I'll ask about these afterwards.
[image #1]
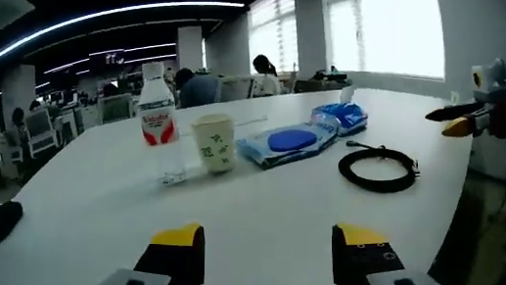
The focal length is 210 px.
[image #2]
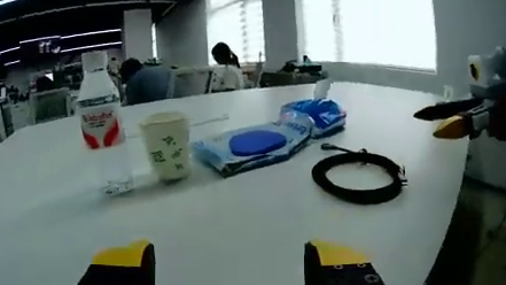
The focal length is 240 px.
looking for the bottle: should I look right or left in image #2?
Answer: Left
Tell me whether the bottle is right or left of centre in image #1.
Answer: Left
